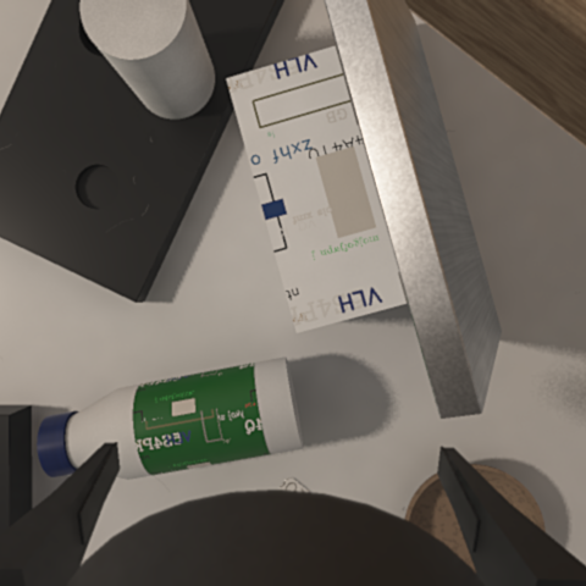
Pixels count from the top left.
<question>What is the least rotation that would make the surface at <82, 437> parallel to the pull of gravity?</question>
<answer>approx. 64 degrees</answer>
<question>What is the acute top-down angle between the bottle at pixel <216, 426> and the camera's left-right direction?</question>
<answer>approx. 11 degrees</answer>
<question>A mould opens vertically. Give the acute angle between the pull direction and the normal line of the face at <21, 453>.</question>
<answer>approx. 90 degrees</answer>
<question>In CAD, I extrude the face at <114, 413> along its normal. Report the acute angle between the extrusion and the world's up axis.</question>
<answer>approx. 39 degrees</answer>
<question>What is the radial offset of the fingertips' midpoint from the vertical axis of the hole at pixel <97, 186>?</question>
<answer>approx. 134 millimetres</answer>
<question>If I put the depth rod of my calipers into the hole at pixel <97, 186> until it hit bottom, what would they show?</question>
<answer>approx. 4 millimetres</answer>
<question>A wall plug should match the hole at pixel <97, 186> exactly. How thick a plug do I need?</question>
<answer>approx. 23 millimetres</answer>
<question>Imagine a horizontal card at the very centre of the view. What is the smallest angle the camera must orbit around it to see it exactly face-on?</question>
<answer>approx. 1 degree</answer>
